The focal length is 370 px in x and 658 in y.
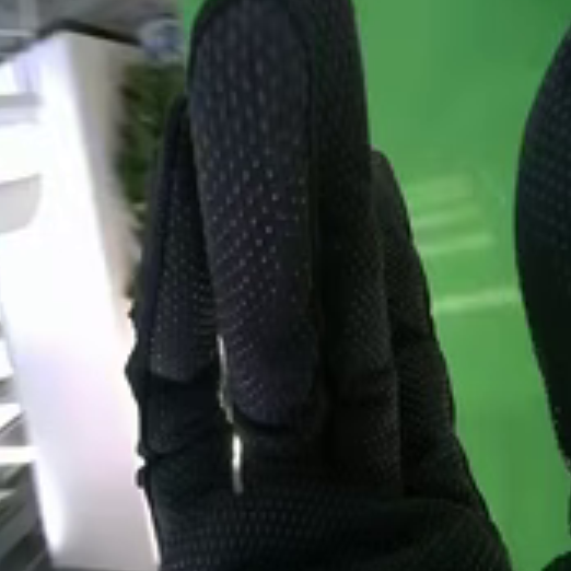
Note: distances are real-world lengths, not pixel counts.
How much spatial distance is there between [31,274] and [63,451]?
862 millimetres

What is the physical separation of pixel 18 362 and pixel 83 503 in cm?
84.8

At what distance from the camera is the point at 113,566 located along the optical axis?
10.783 ft

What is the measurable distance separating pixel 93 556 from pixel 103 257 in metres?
1.54

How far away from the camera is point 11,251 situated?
3.12m

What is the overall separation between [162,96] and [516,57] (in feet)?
8.38

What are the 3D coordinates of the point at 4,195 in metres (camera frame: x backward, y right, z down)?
(-2.513, -1.771, -0.321)

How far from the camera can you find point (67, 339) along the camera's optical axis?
10.128 ft

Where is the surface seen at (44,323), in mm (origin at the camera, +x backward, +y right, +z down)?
(-3128, -1919, 172)

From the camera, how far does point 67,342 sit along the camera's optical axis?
10.138 ft

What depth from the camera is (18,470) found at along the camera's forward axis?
3.87 metres

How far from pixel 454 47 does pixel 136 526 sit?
318.0cm

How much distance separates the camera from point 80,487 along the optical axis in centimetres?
326.3

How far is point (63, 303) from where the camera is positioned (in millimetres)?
3046

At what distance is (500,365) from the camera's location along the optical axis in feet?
3.12

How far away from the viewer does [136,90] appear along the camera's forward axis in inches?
114.51

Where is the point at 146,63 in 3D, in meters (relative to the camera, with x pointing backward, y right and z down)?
(-2.881, -1.032, -0.929)

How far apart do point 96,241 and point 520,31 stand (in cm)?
285.1
